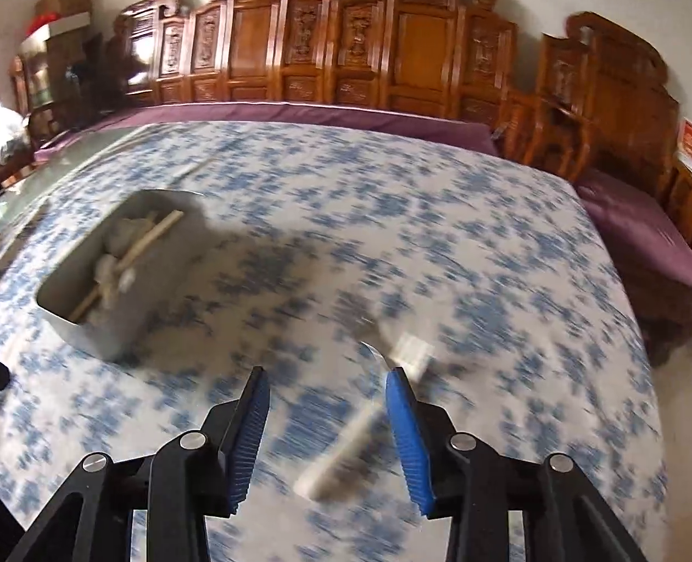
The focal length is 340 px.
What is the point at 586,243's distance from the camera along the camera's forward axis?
0.424 m

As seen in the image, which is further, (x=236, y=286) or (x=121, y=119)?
(x=121, y=119)

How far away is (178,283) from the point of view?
323mm

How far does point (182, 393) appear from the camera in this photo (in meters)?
0.238

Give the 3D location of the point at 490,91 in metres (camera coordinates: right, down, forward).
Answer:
(0.538, -0.699, 1.025)

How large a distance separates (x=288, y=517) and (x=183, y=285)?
246mm

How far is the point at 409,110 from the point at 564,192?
78.7cm

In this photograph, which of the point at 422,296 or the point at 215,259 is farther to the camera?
the point at 215,259

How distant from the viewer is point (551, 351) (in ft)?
0.924

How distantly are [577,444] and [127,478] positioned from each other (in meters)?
0.307

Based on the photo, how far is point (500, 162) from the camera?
0.602m

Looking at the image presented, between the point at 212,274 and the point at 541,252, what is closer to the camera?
the point at 212,274

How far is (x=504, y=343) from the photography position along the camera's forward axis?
0.949 feet

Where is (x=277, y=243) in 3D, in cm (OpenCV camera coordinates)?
(-7.7, -4.3, 37.5)

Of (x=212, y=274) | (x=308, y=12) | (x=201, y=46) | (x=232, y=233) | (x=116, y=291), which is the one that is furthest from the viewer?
(x=201, y=46)

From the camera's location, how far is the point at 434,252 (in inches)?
14.89

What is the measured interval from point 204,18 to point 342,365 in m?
1.663

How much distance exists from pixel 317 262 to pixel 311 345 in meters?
0.106

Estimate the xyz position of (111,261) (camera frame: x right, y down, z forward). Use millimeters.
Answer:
(-258, -24, 309)

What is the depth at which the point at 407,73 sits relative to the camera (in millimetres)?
1080

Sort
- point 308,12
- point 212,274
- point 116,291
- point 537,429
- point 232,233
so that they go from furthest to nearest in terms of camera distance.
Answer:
point 308,12, point 232,233, point 212,274, point 116,291, point 537,429

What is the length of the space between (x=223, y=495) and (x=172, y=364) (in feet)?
0.759

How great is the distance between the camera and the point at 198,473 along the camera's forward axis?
0.064 m
